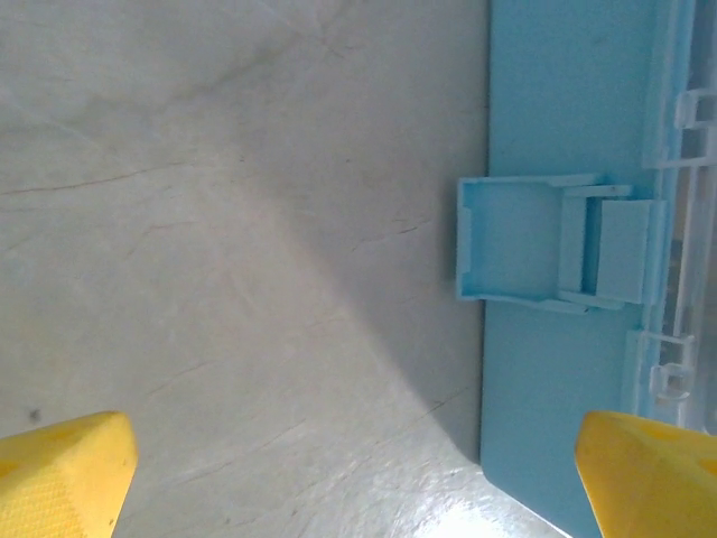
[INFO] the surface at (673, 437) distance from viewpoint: 7.6 cm.
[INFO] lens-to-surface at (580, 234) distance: 14.8 cm.
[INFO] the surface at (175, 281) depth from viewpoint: 12.1 cm.
